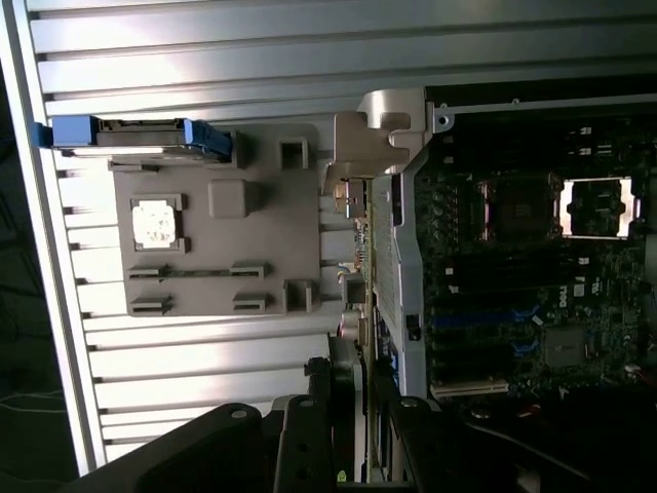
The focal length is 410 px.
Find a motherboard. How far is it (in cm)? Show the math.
Pixel: (532, 205)
Opposite edges: (534, 119), (540, 394)
Size in the image = √((540 - 534)² + (394 - 119)²) = 275 px
Real size ≈ 31.1 cm
Depth = focal length × real size / size in the image = 410 × 31.1 / 275 = 46.4 cm
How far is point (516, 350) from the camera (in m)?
0.452
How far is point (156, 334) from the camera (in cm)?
46.7
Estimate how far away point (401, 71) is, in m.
0.427
